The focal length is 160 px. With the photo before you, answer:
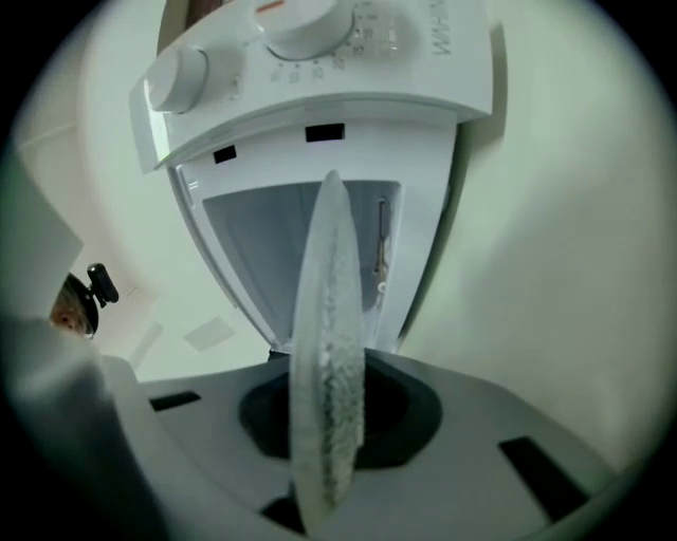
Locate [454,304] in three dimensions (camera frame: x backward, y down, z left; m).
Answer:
(-0.108, 0.027, -0.088)

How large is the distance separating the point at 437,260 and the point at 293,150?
0.150m

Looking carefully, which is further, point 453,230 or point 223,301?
point 223,301

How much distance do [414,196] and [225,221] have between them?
18.1cm

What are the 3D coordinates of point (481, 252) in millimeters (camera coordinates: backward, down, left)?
(-79, -11, -86)

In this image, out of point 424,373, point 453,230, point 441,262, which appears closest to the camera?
point 424,373

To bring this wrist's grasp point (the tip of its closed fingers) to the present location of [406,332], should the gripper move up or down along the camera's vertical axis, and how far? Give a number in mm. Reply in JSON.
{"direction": "down", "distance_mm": 37}

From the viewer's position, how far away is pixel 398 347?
0.788 ft

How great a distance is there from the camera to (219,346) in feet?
2.100

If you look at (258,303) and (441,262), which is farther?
(258,303)

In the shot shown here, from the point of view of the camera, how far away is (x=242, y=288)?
19.2 centimetres

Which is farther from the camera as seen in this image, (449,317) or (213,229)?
(213,229)

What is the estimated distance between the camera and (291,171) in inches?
3.87

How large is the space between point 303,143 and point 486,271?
0.137 meters

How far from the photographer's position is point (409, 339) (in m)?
0.198

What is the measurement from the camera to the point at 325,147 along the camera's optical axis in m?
0.085

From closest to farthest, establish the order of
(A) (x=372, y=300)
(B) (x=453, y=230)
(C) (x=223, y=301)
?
(B) (x=453, y=230) → (A) (x=372, y=300) → (C) (x=223, y=301)

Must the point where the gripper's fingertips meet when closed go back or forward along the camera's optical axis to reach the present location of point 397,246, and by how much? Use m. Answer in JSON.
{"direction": "forward", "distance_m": 0.023}

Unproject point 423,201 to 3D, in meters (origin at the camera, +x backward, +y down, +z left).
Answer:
(-0.099, -0.048, -0.057)

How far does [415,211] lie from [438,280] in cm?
7.1

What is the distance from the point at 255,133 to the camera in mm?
76

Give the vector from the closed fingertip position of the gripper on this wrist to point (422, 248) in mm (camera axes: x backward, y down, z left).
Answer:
(-19, -71, -75)

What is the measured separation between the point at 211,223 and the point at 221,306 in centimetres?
73.8

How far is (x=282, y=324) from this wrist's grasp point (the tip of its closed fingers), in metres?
0.225

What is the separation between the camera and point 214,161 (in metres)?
0.092

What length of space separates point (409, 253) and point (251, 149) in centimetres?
14.8

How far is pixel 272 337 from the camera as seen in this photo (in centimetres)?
28.1
